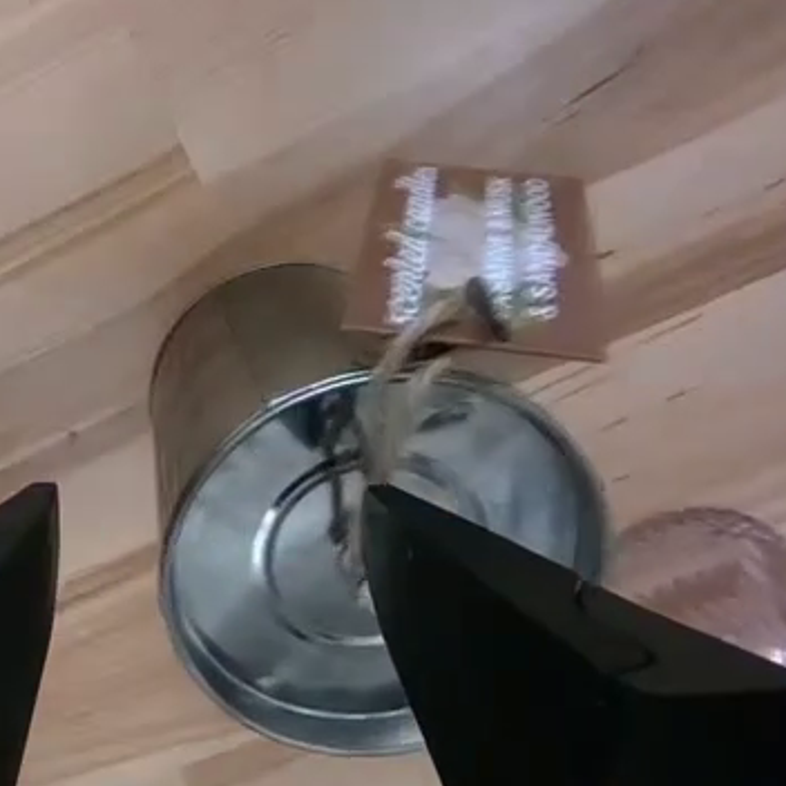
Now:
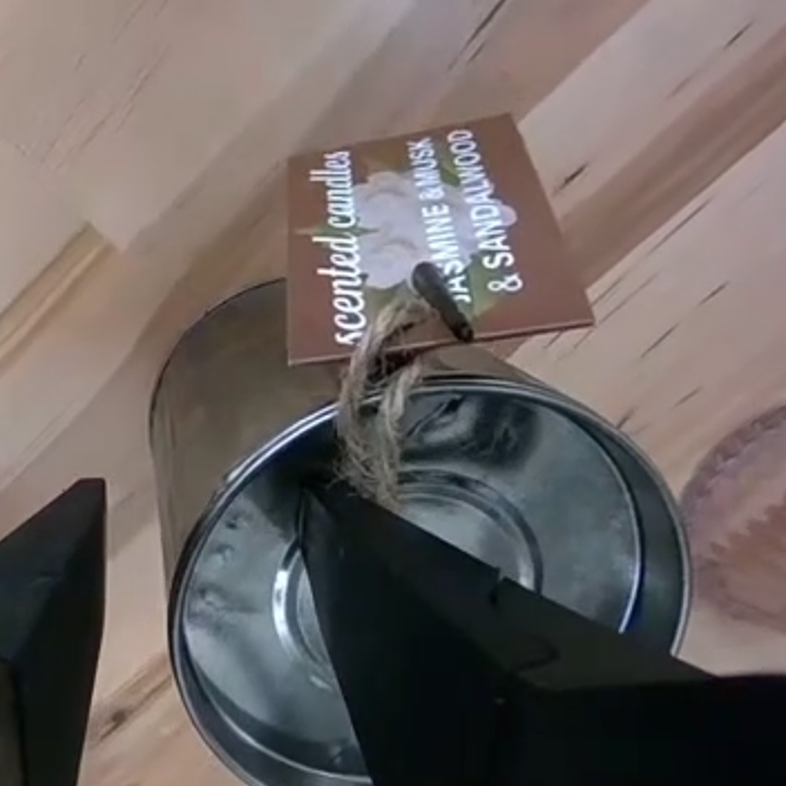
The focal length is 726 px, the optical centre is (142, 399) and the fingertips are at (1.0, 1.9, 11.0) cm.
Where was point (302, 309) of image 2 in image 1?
[364, 286]
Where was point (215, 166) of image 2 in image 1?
[310, 138]
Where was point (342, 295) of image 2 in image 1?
[404, 283]
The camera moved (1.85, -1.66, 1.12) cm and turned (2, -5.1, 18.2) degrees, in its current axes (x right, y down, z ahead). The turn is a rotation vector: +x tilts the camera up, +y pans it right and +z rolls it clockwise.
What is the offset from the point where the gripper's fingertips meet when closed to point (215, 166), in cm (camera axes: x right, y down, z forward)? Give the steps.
In image 1: (310, 138)
Lens distortion: small
With the camera's turn undone = (310, 138) rotated by (-2, 5.1, -18.2) degrees = (288, 112)
Shift in x = 288 - 215 = 73 px
Pixels from centre = 288 - 142 = 146 px
Depth = (focal length * move right - pixels from centre * move ahead) / shift = (726 * 1.85 - 146 * 1.12) / 73 = (1343.1 - 163.52) / 73 = 1179.58 / 73 = 16.2 cm
Right of the camera = (x - centre x) * depth / focal length = (215 - 142) * 16.2 / 726 = 1.6 cm
Down from the camera = (y - centre y) * depth / focal length = (166 - 399) * 16.2 / 726 = -5.2 cm
Offset = (right, down, depth) - fingertips = (1.6, -5.2, 16.2) - (1.0, 1.9, 11.0) = (0.6, -7.1, 5.2) cm
If I closed now, would that point be between the fingertips? no
